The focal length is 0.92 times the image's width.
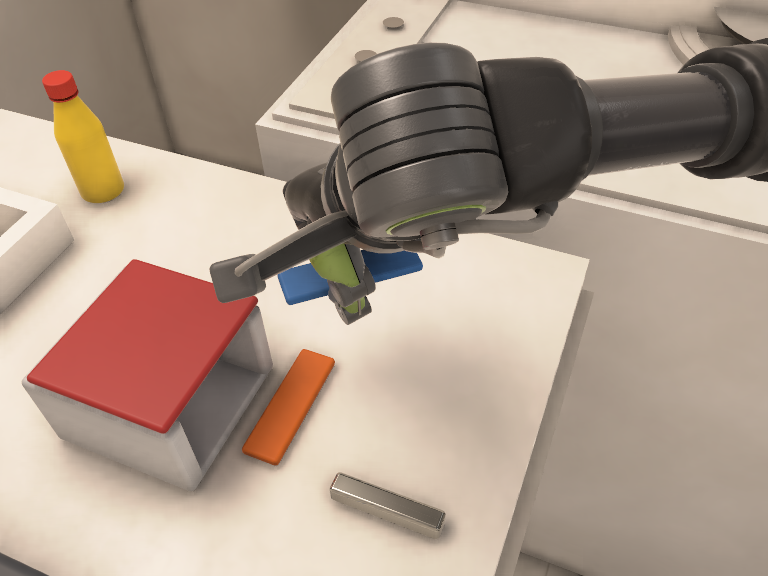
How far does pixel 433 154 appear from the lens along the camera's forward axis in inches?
10.63

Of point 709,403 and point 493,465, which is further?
point 709,403

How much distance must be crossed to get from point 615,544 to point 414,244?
3.317 ft

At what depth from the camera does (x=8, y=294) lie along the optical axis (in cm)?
61.8

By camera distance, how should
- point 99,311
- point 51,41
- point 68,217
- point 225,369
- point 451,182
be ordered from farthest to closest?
point 51,41 > point 68,217 > point 225,369 > point 99,311 > point 451,182

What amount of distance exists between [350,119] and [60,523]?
1.210 feet

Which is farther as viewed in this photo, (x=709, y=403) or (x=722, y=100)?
(x=709, y=403)

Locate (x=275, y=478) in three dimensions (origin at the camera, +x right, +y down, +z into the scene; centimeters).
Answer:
(-7.7, 13.6, 50.4)

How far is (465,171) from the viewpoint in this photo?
27.1 centimetres

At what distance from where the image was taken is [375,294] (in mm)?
620

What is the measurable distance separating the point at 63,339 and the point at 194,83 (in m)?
1.619

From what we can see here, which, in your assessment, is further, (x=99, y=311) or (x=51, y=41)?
(x=51, y=41)

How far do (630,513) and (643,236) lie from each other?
0.558m

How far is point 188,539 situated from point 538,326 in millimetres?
316

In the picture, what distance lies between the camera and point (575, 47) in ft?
2.939

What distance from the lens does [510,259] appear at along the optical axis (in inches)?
25.39

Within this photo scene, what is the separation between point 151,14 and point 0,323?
146.8 cm

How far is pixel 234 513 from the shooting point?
0.487m

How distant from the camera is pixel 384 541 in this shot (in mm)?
471

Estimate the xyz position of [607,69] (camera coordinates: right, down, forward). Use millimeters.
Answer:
(271, -265, 859)

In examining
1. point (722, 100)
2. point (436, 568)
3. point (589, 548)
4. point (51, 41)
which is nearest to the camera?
point (722, 100)

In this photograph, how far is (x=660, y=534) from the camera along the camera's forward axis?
3.593 ft

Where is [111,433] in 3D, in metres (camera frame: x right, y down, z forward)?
(-0.182, 0.097, 0.473)
